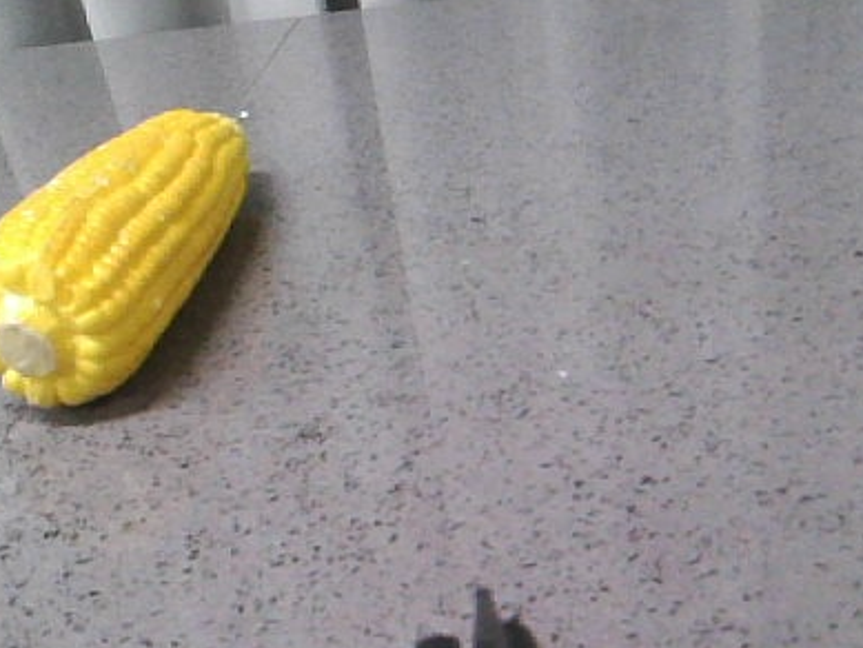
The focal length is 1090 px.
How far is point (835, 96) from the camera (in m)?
0.440
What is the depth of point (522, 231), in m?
0.366
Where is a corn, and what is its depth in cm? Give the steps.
Position in the image: (100, 256)
Endpoints: (50, 182), (178, 310)
Size in pixels = sqrt((178 - 50)^2 + (310 - 182)^2) = 181 px
Actual size ≈ 5.0 cm
Distance = focal length * actual size / size in pixels = 1090 * 5.0 / 181 = 30.1 cm
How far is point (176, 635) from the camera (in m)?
0.218
